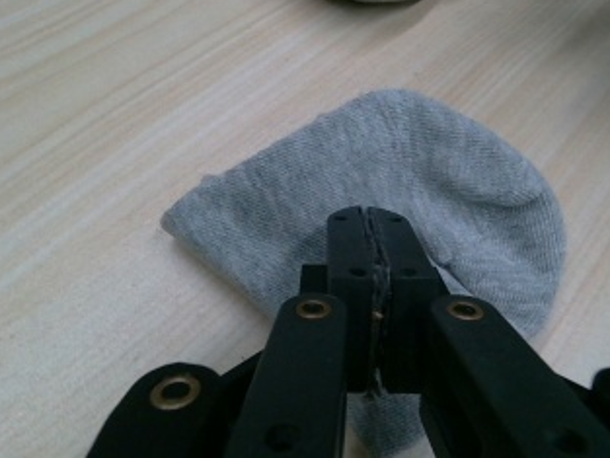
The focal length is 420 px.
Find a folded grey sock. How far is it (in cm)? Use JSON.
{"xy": [404, 186], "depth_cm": 10.5}
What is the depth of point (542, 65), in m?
0.163
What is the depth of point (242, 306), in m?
0.101
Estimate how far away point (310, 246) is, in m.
0.098
